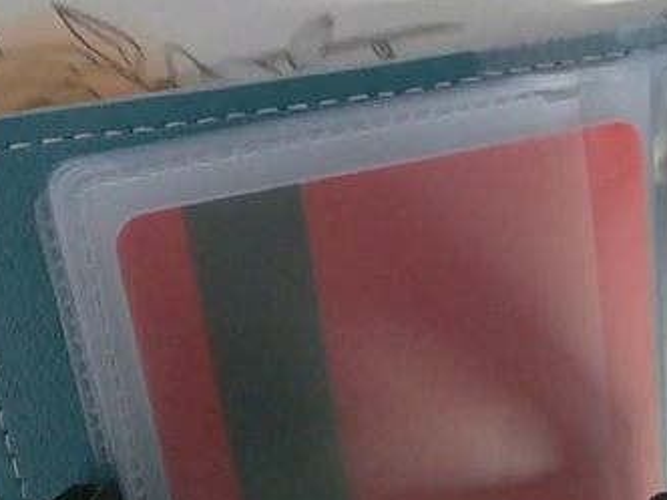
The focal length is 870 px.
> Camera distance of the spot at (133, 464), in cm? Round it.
9
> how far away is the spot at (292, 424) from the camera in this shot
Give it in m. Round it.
0.09
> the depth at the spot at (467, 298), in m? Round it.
0.09
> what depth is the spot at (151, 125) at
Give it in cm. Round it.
9
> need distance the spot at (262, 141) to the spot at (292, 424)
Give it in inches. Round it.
1
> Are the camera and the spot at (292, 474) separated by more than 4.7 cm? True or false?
True
